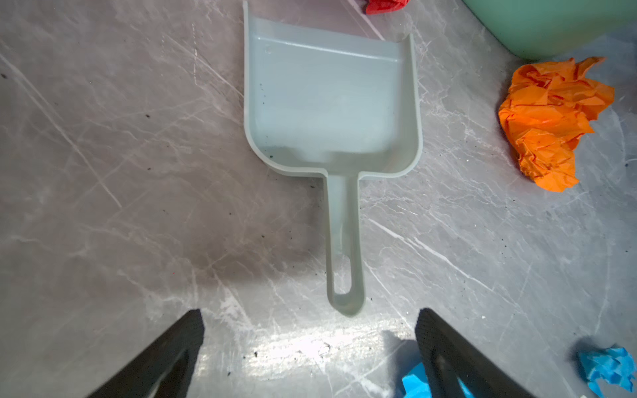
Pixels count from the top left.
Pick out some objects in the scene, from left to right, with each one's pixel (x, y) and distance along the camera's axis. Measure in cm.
1. gray dustpan: [342, 110]; 17.2 cm
2. orange crumpled paper: [545, 111]; 18.7 cm

